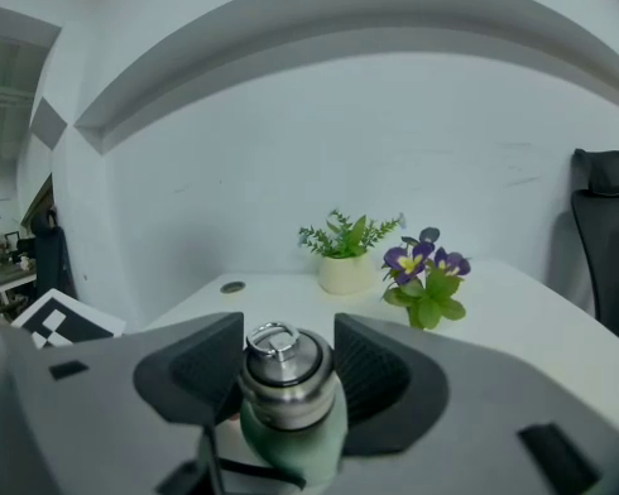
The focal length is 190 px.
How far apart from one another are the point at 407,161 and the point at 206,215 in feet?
1.93

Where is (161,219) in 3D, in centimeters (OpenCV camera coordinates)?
(-54.9, -9.1, 57.6)

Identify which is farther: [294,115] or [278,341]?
[294,115]

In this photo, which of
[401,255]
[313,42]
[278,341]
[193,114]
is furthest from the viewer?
[193,114]

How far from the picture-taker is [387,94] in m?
0.37

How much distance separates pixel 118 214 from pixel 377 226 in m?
1.07

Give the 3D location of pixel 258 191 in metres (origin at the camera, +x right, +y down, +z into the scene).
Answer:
(-0.139, -0.152, 0.489)

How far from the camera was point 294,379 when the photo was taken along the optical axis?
10.0 centimetres

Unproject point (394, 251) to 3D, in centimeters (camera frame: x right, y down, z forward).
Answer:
(10.1, 0.7, 22.0)

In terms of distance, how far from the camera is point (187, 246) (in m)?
0.58

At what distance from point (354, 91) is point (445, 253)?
1.414 ft

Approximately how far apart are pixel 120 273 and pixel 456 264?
1231mm

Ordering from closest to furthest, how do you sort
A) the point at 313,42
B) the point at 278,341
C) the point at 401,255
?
the point at 278,341, the point at 401,255, the point at 313,42

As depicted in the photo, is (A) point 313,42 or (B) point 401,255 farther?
(A) point 313,42

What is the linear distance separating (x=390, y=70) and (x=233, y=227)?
2.025 feet

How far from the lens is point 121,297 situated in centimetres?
71.2

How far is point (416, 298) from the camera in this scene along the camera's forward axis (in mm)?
188

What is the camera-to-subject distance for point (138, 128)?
19.13 inches

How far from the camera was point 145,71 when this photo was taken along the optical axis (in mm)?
326

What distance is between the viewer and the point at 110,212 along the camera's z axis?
63.4 centimetres

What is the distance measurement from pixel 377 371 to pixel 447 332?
0.26m

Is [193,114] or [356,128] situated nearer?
[356,128]

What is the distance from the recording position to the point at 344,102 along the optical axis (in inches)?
15.34
